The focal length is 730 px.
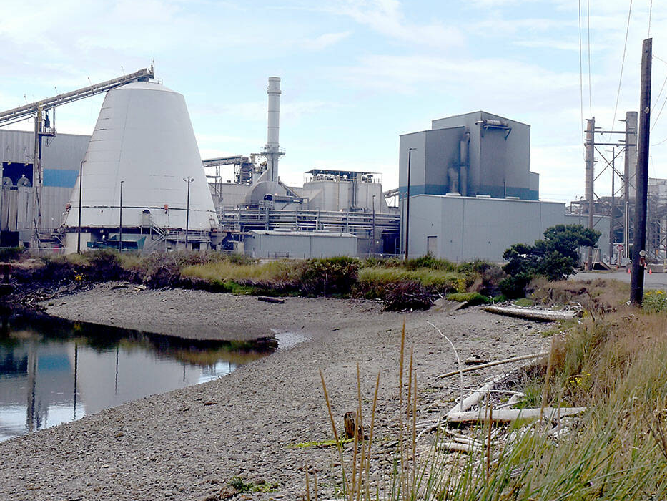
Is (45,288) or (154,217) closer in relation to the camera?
(45,288)

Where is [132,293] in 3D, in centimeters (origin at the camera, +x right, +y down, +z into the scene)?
(-867, 186, 3221)

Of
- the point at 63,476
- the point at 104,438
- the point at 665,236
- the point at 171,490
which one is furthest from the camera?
the point at 665,236

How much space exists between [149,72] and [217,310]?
1104 inches

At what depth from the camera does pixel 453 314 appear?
19650 millimetres

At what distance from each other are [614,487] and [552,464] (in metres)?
0.22

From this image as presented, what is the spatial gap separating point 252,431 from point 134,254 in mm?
32877

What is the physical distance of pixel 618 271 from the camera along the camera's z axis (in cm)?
4046

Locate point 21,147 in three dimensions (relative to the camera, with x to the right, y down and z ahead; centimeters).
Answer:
(-2265, -748, 5436)

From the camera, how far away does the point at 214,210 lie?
156 feet

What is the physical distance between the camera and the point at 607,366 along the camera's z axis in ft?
18.2

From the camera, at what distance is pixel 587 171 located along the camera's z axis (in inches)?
1958

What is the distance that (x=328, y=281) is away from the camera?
27832mm

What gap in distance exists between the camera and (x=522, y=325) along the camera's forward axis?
15335mm

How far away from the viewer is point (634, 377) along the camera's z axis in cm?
444

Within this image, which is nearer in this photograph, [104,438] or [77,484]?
[77,484]

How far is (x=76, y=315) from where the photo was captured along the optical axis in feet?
93.6

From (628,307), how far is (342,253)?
34224mm

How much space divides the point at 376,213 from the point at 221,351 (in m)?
34.6

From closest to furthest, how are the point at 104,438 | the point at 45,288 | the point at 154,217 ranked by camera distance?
the point at 104,438
the point at 45,288
the point at 154,217

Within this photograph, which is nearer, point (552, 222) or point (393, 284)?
point (393, 284)

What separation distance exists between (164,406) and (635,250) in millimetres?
8750

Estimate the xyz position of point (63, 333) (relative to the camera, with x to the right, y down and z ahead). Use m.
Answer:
(-8.28, 2.56, 23.06)
